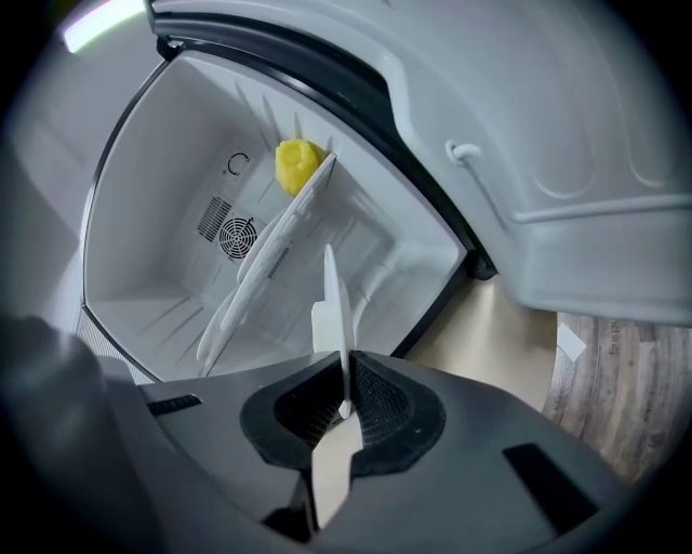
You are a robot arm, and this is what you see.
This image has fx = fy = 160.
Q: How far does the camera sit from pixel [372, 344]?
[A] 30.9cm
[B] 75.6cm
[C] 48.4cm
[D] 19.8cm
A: D
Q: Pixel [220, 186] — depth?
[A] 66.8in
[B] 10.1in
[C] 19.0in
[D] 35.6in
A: B
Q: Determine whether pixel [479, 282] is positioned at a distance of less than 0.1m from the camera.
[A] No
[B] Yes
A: A
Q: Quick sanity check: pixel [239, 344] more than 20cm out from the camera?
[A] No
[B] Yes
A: B
